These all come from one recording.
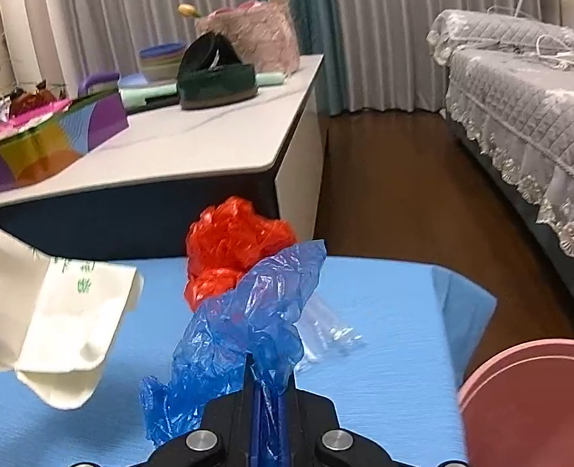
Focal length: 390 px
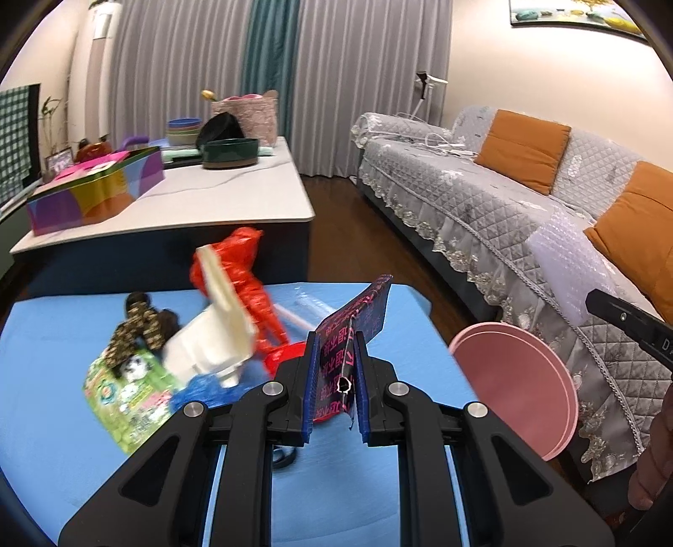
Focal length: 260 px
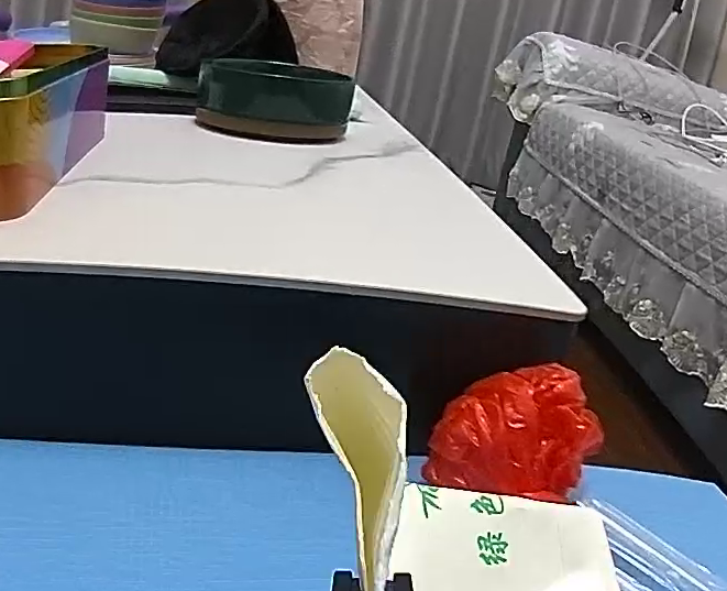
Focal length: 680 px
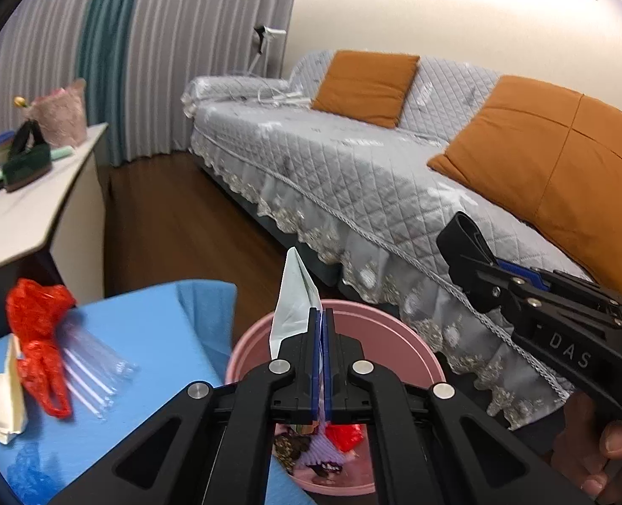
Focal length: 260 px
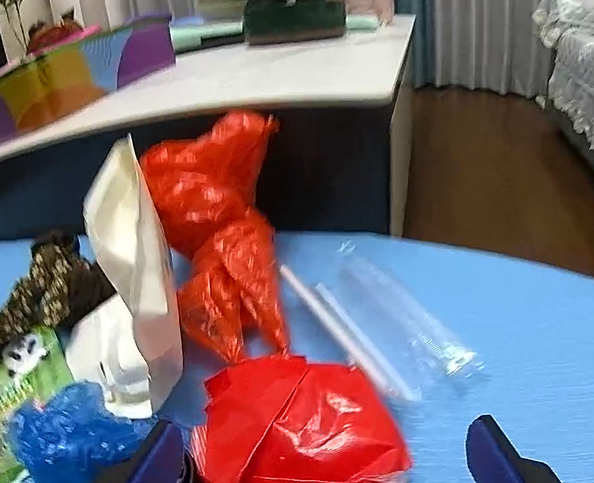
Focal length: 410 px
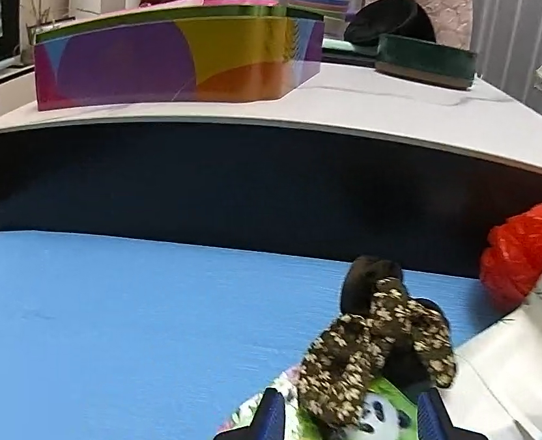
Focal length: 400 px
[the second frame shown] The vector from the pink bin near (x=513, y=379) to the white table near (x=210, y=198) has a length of 59.1cm.
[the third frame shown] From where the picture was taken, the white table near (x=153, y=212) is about 35.6cm away.
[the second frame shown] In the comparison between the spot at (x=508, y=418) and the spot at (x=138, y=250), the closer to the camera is the spot at (x=138, y=250).
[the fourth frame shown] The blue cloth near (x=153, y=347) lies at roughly 21.1cm from the camera.
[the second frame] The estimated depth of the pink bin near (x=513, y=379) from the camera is 36.7cm.
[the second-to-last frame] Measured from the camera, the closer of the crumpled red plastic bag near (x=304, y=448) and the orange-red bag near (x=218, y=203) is the crumpled red plastic bag.
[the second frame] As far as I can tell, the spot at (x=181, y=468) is 3.9cm from the camera.
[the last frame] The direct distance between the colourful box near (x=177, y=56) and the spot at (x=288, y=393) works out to 24.3cm.
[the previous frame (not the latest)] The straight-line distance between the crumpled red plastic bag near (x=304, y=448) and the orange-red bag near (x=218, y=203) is 12.9cm.
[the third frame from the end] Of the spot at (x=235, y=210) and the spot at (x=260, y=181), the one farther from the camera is the spot at (x=235, y=210).
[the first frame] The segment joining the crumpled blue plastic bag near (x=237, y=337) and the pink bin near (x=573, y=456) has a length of 41.9cm.
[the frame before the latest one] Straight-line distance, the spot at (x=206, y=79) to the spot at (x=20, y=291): 22.2cm.
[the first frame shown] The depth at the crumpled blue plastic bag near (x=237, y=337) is 11.7cm.
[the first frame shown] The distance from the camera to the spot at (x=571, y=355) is 27.2cm.
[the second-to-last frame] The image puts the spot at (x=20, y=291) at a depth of 21.5cm.
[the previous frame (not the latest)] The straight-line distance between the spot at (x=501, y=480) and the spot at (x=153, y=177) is 20.3cm.
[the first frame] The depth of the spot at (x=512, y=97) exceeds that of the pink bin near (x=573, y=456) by 54.9cm.
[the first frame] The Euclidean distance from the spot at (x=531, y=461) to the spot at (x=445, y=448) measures 26.3cm.
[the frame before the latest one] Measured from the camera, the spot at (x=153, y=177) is 20.7cm away.
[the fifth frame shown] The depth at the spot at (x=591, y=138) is 87.9cm.
